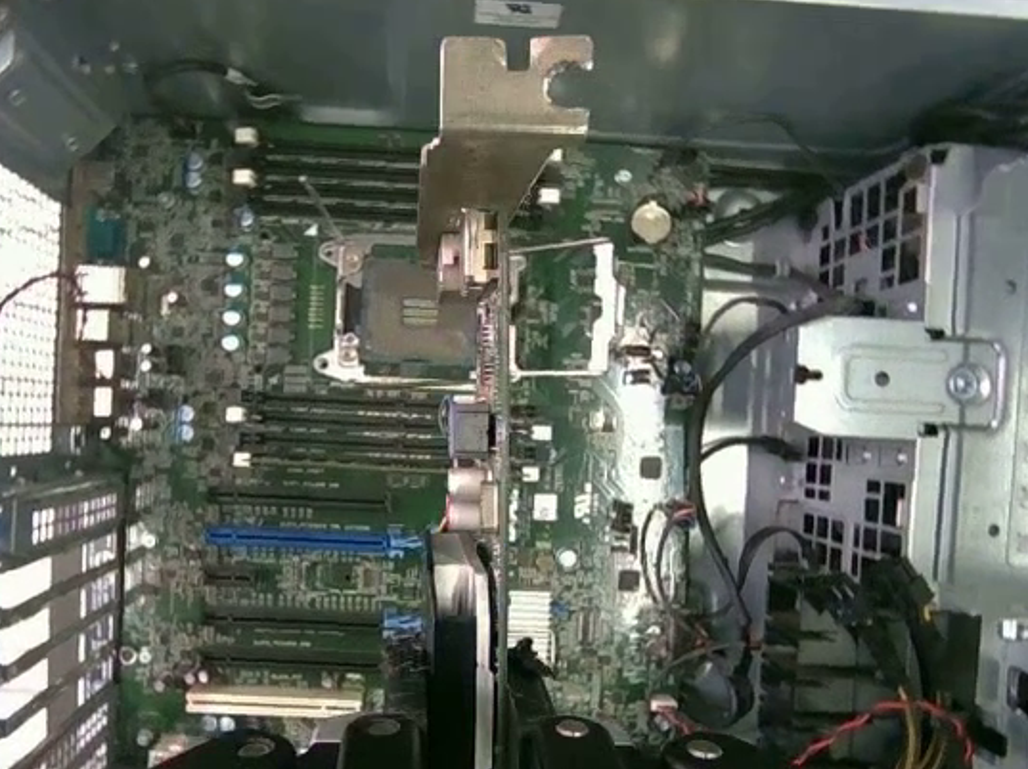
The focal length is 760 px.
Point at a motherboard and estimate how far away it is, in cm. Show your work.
Location: (297, 354)
Endpoints: (112, 443), (683, 406)
Apparent span = sqrt((683 - 112)^2 + (443 - 406)^2) = 572 px
Actual span: about 28.8 cm
Depth = focal length * actual span / apparent span = 760 * 28.8 / 572 = 38.3 cm
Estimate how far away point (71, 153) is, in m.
0.316
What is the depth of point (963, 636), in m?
0.303
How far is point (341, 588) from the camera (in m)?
0.380
